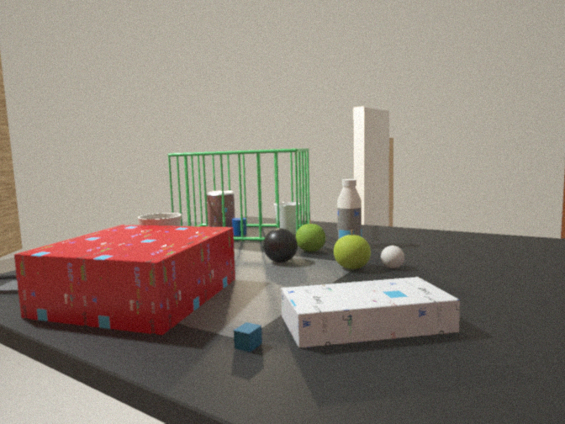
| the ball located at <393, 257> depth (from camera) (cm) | 77 |
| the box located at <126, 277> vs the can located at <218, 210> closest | box |
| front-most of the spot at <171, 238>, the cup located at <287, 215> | spot at <171, 238> |
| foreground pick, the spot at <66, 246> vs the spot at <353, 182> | spot at <66, 246> |
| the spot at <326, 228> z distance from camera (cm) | 120 |
